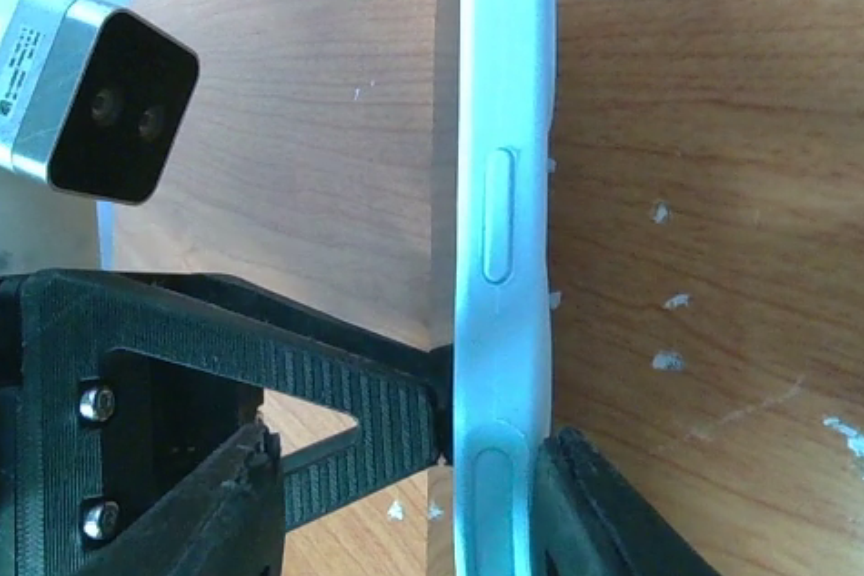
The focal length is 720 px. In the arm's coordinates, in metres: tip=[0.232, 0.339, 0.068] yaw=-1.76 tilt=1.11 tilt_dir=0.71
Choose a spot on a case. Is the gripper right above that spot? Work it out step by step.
Case: at (502, 144)
Spot straight below the gripper: (688, 413)
Gap right in the image ≈ 0.014 m (measured in the arm's xy plane; from this camera angle, the point appears left of the landing spot)
Gap up in the image ≈ 0.040 m
Image right, in the arm's axes = (cos(yaw), sin(yaw)) = (cos(-1.76), sin(-1.76)) = (-0.188, -0.982)
Image up, in the arm's axes = (-sin(yaw), cos(yaw)) = (0.982, -0.188)
Move = gap right * image right + gap up * image up = 0.014 * (-0.188, -0.982) + 0.040 * (0.982, -0.188) = (0.037, -0.021) m
Goal = tip + move = (0.232, 0.339) + (0.037, -0.021) = (0.269, 0.318) m
Distance to move = sqrt(0.037^2 + (-0.021)^2) = 0.043 m
Lined up (within 0.02 m)? 0.043 >= 0.02, so no
